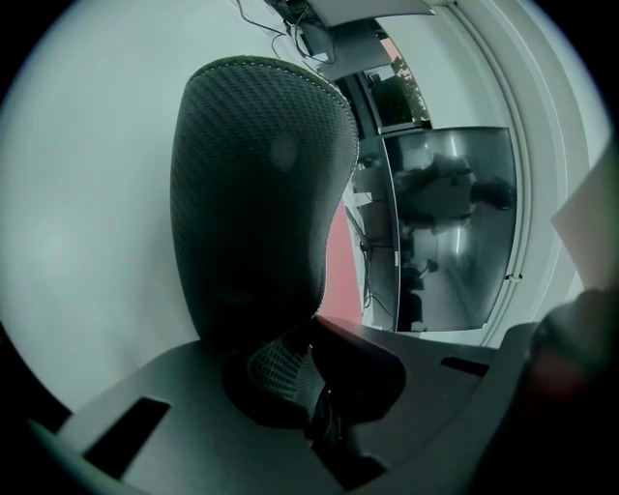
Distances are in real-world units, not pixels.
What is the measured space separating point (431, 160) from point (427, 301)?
400mm

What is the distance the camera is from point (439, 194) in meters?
0.271

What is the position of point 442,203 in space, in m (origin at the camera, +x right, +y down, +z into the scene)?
(0.317, -0.101, 0.274)

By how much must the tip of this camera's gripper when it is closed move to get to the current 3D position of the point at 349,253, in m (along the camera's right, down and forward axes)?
(0.085, -0.034, 0.226)

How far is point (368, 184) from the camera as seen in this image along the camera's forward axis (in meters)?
0.441

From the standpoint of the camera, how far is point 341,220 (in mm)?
303

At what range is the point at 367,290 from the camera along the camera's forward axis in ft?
1.459

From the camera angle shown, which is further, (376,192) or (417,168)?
(376,192)

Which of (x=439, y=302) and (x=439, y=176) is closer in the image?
(x=439, y=176)

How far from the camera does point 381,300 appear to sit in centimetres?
56.7

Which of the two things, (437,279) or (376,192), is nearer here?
(437,279)

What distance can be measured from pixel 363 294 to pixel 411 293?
0.502 ft

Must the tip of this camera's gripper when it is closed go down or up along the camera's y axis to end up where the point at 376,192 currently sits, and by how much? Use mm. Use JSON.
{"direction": "up", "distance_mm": 223}

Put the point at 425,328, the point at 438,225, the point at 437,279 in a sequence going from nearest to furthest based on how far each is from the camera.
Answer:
the point at 438,225
the point at 437,279
the point at 425,328

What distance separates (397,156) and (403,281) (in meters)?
0.344

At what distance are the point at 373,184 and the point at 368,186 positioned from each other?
0.057 ft

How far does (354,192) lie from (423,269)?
0.322 metres

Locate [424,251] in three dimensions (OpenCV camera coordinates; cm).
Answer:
(30.5, 1.7, 33.5)

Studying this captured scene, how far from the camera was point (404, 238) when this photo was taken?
348 millimetres

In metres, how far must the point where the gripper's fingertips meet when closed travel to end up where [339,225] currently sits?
0.211

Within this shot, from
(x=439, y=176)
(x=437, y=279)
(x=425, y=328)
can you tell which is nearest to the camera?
(x=439, y=176)

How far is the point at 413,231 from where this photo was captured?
0.332m

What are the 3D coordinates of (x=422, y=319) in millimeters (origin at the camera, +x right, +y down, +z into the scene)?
(385, 254, 399)

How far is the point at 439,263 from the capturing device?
32.3 cm

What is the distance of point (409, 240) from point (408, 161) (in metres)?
0.196

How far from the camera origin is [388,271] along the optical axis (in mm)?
486
